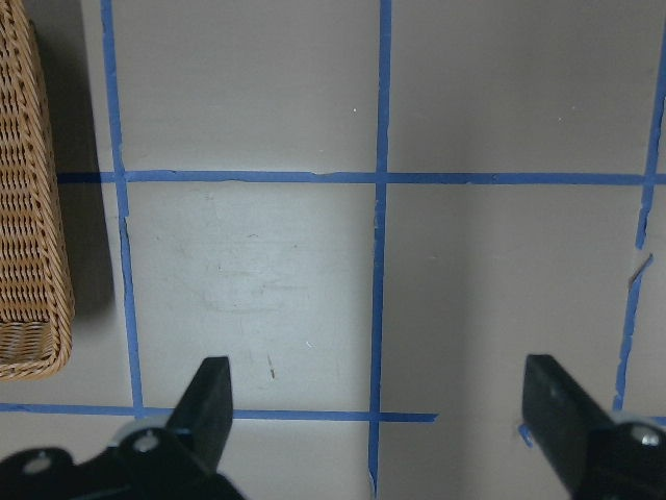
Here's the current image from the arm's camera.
How much is the distance from the spot at pixel (333, 258) to the spot at pixel (159, 382)? Measure in m. Return JSON.
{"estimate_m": 0.219}

Report the depth value at the spot at pixel (205, 246). Measure in m. Return JSON.
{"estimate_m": 0.462}

Measure the spot at pixel (621, 166) to the spot at pixel (509, 275), straight line. Measure in m. Return JSON.
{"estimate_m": 0.137}

